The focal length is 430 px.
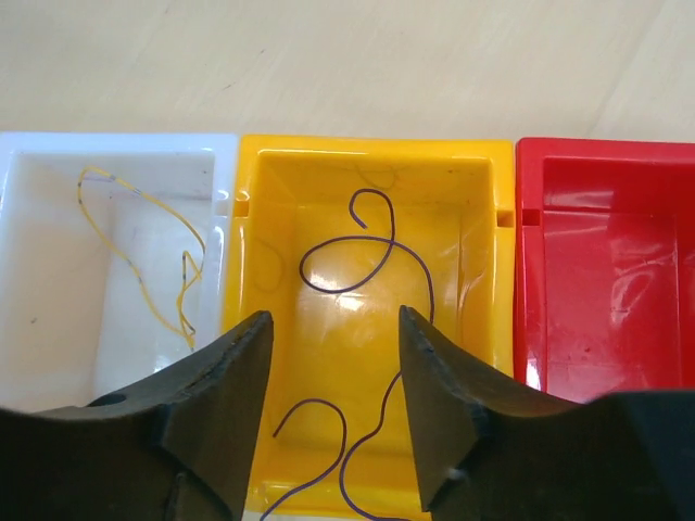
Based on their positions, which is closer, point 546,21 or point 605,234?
point 605,234

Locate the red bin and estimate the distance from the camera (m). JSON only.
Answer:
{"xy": [608, 152], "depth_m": 0.179}

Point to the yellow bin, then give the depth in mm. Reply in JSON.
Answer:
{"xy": [479, 270], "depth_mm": 201}

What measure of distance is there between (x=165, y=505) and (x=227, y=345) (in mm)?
43

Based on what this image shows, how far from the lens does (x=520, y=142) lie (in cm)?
18.3

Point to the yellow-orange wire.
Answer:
(152, 199)

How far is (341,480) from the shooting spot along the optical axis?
20.3 cm

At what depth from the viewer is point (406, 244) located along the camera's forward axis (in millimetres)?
255

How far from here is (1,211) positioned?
19.9cm

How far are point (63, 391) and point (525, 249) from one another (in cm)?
24.8

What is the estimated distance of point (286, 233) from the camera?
24.3cm

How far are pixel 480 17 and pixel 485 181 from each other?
0.489 ft

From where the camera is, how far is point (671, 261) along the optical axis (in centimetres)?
24.0

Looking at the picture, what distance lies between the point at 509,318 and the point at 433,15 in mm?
210

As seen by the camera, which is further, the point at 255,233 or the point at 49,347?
the point at 49,347

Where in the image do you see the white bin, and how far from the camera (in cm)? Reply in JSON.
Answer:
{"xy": [109, 145], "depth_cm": 20.6}

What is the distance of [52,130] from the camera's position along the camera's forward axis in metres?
0.29

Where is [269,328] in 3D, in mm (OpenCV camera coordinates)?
(-26, 21, 142)

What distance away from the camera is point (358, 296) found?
25.3 cm

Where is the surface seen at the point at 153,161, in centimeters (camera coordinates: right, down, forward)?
(-9.7, -5.1, 21.2)

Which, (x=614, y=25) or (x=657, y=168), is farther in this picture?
(x=614, y=25)

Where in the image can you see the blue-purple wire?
(340,291)
